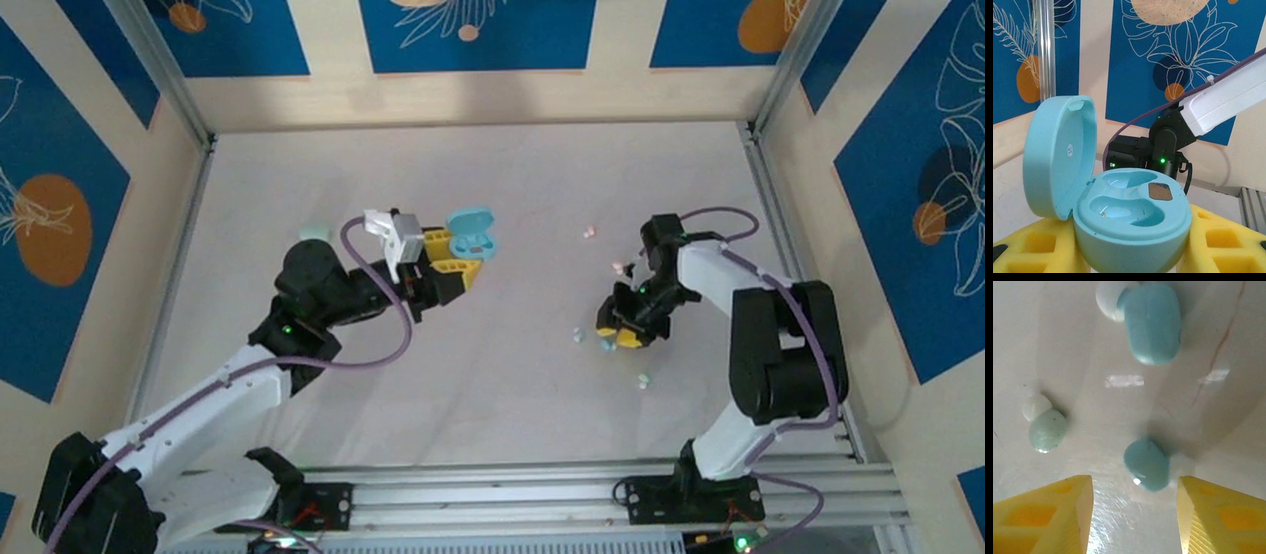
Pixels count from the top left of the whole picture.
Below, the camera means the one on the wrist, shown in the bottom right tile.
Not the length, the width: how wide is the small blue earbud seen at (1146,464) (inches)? 0.6 in
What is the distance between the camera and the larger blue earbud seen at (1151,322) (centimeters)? 6.8 cm
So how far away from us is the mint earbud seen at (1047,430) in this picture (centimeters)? 11.4 cm
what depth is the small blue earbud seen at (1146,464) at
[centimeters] 10.3 cm
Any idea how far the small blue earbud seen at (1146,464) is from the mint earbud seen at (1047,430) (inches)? 1.7 in
